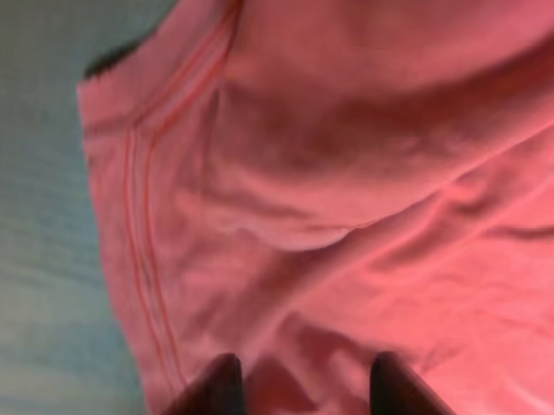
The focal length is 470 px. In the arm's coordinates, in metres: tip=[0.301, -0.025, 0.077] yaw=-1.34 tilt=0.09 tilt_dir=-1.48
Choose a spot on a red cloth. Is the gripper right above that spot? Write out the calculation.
Red cloth: at (423, 144)
Going straight down, the gripper lands at: (285, 197)
Gap right in the picture ≈ 0.049 m
Gap up in the picture ≈ 0.020 m
Picture right, in the arm's axes = (cos(yaw), sin(yaw)) = (cos(-1.34), sin(-1.34)) = (0.229, -0.973)
Picture up, in the arm's axes = (-sin(yaw), cos(yaw)) = (0.973, 0.229)
Move = gap right × picture right + gap up × picture up = 0.049 × (0.229, -0.973) + 0.020 × (0.973, 0.229) = (0.031, -0.043) m
Target = tip + move = (0.301, -0.025) + (0.031, -0.043) = (0.332, -0.068) m
Distance to move = √(0.031² + (-0.043)²) = 0.053 m
Lined up (within 0.02 m)? 0.053 ≥ 0.02, so no
